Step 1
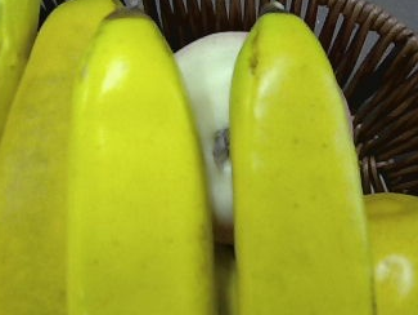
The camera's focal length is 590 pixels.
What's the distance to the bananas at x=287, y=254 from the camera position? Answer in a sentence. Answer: It's roughly 15.5 cm from the lens.
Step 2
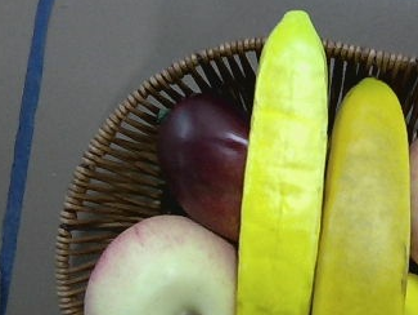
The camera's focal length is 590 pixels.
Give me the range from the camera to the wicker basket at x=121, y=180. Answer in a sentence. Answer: I'd estimate 32.9 cm.
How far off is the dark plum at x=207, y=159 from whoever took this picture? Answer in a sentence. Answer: I'd estimate 28.3 cm.
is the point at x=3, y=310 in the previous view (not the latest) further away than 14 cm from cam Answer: Yes.
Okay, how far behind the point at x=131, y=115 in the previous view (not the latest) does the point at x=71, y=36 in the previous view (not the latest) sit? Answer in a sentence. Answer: The point at x=71, y=36 in the previous view (not the latest) is 4.9 cm farther back.
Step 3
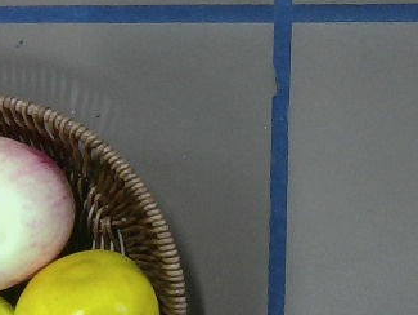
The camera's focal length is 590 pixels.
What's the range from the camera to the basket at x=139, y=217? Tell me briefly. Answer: Roughly 33.2 cm.
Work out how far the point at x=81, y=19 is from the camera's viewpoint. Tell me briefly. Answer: Estimated at 35.8 cm.
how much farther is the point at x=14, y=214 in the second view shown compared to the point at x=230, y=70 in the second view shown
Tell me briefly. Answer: Roughly 6.0 cm.
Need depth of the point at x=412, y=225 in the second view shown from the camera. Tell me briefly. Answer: Maybe 26.2 cm.
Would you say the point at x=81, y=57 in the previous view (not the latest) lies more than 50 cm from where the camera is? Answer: No.
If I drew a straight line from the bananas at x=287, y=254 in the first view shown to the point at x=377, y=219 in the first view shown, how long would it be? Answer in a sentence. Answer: I'd say 5.4 cm.
